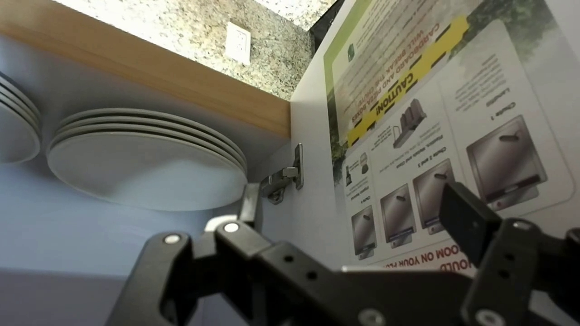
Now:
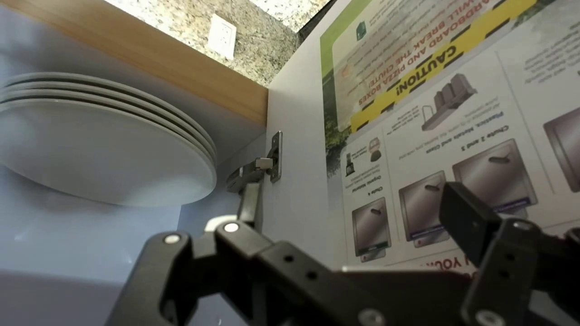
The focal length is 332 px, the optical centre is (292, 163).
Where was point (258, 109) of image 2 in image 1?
[282, 122]
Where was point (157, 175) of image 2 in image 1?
[195, 186]
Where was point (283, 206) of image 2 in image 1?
[310, 211]
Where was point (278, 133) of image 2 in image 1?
[299, 145]
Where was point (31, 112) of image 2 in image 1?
[94, 142]
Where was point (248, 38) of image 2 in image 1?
[262, 42]
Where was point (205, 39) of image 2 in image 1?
[223, 47]
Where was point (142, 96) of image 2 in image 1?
[183, 122]
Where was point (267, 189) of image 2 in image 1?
[293, 195]
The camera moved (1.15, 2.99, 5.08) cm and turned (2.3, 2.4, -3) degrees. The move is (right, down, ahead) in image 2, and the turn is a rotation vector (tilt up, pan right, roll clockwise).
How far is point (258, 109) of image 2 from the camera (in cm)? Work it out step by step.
In image 1: (282, 122)
Lens distortion: small
With the camera's turn undone = (282, 122) rotated by (-2.3, -2.4, 3) degrees = (270, 135)
Disparity in y = 135 − 109 = 26 px
Pixels from centre = 135 − 163 = -28 px
Depth = (focal length × move down − pixels from centre × move ahead) ÷ disparity = (332 × 2.99 − (-28) × 5.08) ÷ 26 = (992.68 − (-142.24)) ÷ 26 = 1134.92 ÷ 26 = 43.7 cm
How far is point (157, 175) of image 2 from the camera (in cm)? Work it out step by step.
In image 1: (195, 186)
Lens distortion: small
With the camera's turn undone = (195, 186) rotated by (-2.3, -2.4, 3) degrees = (178, 194)
Disparity in x = 178 − 157 = 21 px
Pixels from centre = 178 − 292 = -114 px
Depth = (focal length × move right − pixels from centre × move ahead) ÷ disparity = (332 × 1.15 − (-114) × 5.08) ÷ 21 = (381.8 − (-579.12)) ÷ 21 = 960.92 ÷ 21 = 45.8 cm
